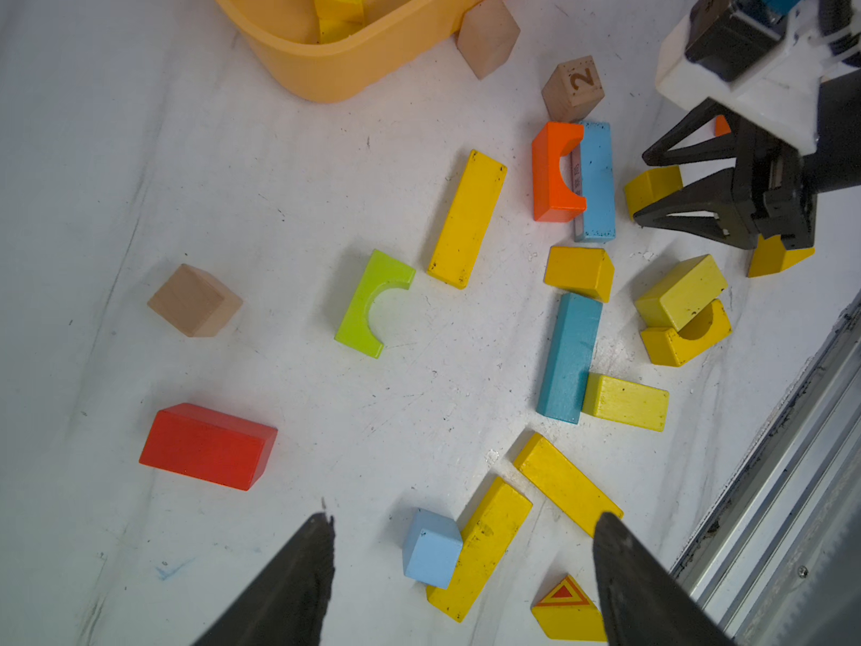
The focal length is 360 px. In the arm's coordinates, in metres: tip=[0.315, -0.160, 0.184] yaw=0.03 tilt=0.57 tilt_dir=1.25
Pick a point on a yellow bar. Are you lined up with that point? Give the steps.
Yellow bar: pixel (467, 220)
Going straight down, the gripper lands at: (404, 414)
Error right in the image ≈ 0.044 m
Error up in the image ≈ 0.129 m
Image right, in the arm's axes = (cos(yaw), sin(yaw)) = (cos(0.03), sin(0.03)) = (1.000, 0.030)
Image up, in the arm's axes = (-sin(yaw), cos(yaw)) = (-0.030, 1.000)
Move = error right * image right + error up * image up = 0.044 * (1.000, 0.030) + 0.129 * (-0.030, 1.000) = (0.040, 0.130) m
New position = tip + move = (0.315, -0.160) + (0.040, 0.130) = (0.355, -0.030) m
Distance to move = sqrt(0.040^2 + 0.130^2) = 0.136 m
Lined up (within 0.02 m)? 0.136 >= 0.02, so no
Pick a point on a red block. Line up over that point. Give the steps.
Red block: pixel (206, 445)
Going straight down, the gripper lands at: (404, 414)
Error right in the image ≈ -0.115 m
Error up in the image ≈ -0.007 m
Image right, in the arm's axes = (cos(yaw), sin(yaw)) = (cos(0.03), sin(0.03)) = (1.000, 0.030)
Image up, in the arm's axes = (-sin(yaw), cos(yaw)) = (-0.030, 1.000)
Move = error right * image right + error up * image up = -0.115 * (1.000, 0.030) + (-0.007) * (-0.030, 1.000) = (-0.115, -0.010) m
New position = tip + move = (0.315, -0.160) + (-0.115, -0.010) = (0.200, -0.170) m
Distance to move = sqrt((-0.115)^2 + (-0.010)^2) = 0.115 m
Lined up to begin with (within 0.02 m)? 0.115 >= 0.02, so no
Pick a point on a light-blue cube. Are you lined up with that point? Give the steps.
Light-blue cube: pixel (432, 548)
Going straight down, the gripper lands at: (404, 414)
Error right in the image ≈ 0.016 m
Error up in the image ≈ -0.076 m
Image right, in the arm's axes = (cos(yaw), sin(yaw)) = (cos(0.03), sin(0.03)) = (1.000, 0.030)
Image up, in the arm's axes = (-sin(yaw), cos(yaw)) = (-0.030, 1.000)
Move = error right * image right + error up * image up = 0.016 * (1.000, 0.030) + (-0.076) * (-0.030, 1.000) = (0.018, -0.076) m
New position = tip + move = (0.315, -0.160) + (0.018, -0.076) = (0.333, -0.236) m
Distance to move = sqrt(0.018^2 + (-0.076)^2) = 0.078 m
Lined up (within 0.02 m)? 0.078 >= 0.02, so no
